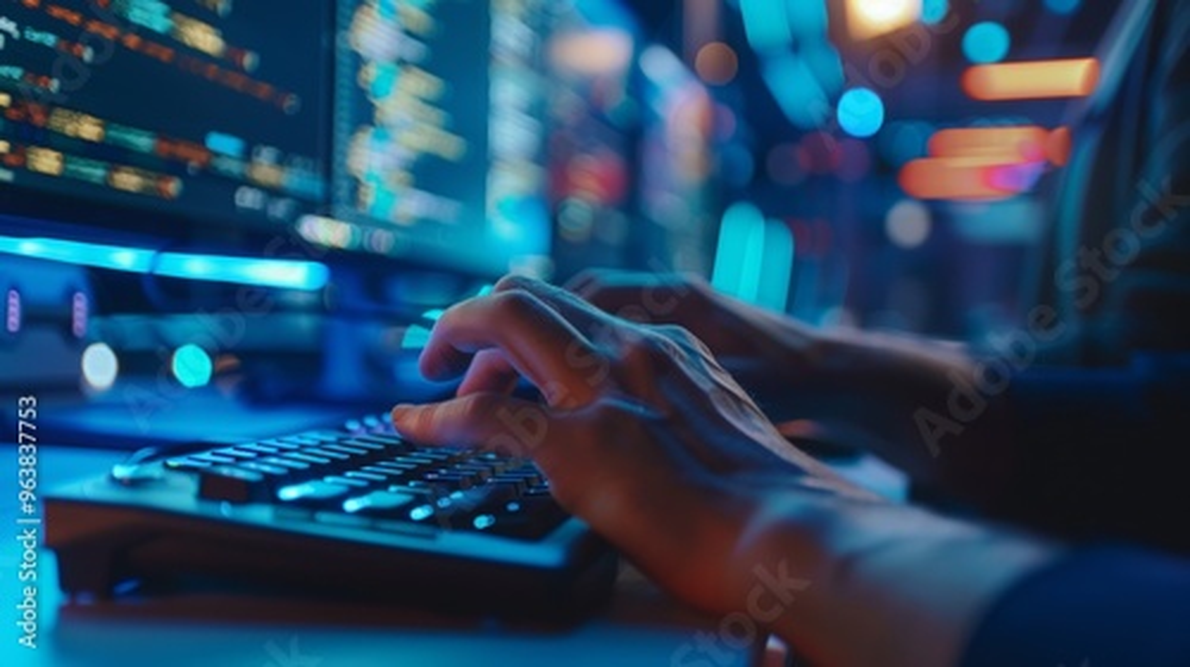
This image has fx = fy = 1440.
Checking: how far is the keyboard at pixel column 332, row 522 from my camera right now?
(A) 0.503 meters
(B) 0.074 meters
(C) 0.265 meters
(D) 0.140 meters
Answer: (A)
